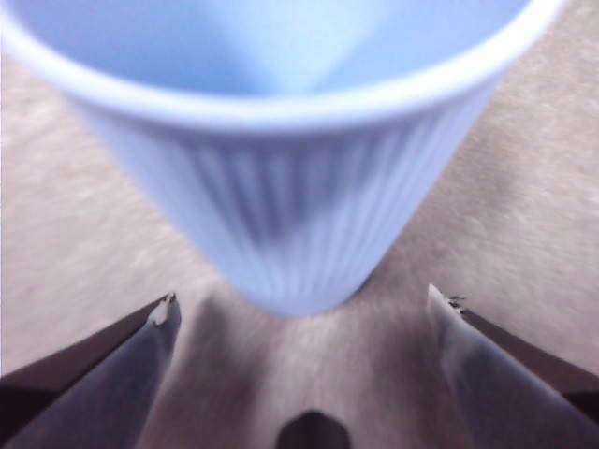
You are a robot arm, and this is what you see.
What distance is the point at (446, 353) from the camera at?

11.0cm

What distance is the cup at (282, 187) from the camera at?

5.3cm

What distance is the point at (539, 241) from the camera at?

15.3cm

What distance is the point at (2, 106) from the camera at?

18.6cm

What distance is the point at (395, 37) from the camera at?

10.5cm

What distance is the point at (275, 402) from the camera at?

12.6cm

